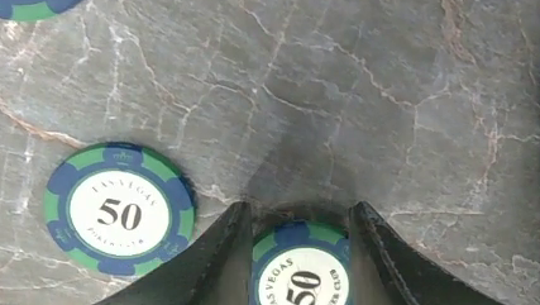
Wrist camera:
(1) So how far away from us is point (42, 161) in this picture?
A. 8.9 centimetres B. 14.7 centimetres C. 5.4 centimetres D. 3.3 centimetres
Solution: B
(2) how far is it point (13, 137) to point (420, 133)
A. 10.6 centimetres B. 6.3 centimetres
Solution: A
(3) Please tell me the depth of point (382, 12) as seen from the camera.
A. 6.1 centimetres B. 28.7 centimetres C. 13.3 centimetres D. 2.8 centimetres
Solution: C
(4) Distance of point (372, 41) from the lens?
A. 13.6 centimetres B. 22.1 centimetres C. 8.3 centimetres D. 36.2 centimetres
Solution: A
